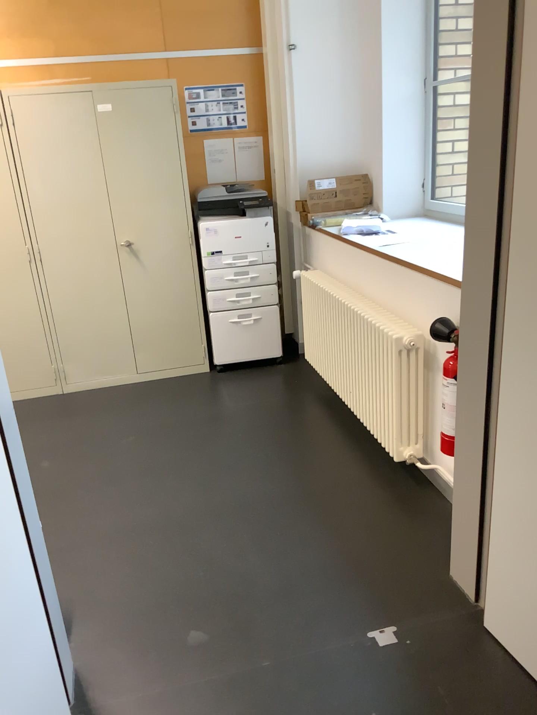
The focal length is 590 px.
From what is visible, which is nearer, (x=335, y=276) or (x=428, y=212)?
(x=335, y=276)

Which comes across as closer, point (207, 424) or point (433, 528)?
point (433, 528)

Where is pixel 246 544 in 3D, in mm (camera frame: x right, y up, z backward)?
(-84, -775, -2361)

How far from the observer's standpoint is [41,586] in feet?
4.95

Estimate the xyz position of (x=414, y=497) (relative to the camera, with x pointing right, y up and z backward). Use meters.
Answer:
(0.63, -0.64, -2.57)

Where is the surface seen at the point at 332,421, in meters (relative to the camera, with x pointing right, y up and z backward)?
(0.36, -0.40, -3.31)

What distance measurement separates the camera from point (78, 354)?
3.98 metres

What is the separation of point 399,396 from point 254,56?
2804mm

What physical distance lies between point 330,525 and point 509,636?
2.74ft

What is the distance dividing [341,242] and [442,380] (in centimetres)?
131

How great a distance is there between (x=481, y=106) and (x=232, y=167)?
9.92 ft

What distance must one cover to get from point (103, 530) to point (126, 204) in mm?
2103

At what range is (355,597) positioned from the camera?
2.04 m

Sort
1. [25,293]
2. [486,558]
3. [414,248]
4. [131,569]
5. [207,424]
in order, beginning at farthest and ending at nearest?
[25,293]
[207,424]
[414,248]
[131,569]
[486,558]

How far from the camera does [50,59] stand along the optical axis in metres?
3.85

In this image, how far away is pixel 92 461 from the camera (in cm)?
309

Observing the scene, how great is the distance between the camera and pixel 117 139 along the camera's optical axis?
11.9 feet

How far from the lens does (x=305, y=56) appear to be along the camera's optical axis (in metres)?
3.86

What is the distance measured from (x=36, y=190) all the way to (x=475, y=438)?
2988mm

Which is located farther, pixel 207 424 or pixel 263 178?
pixel 263 178

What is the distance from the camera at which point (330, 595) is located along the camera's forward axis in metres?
2.06

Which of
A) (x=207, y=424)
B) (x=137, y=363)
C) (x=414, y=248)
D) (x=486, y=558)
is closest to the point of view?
(x=486, y=558)

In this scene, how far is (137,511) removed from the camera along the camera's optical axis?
2.63 meters
